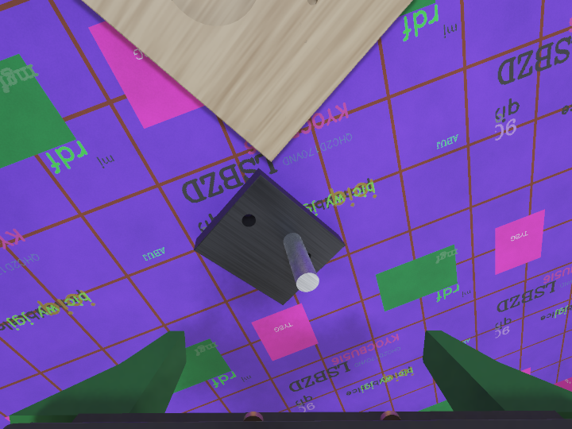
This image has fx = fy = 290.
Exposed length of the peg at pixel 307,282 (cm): 5 cm
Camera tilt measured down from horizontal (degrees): 64 degrees
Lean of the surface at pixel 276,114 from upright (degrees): 90 degrees
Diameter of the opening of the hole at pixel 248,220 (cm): 1 cm
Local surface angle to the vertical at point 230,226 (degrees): 90 degrees
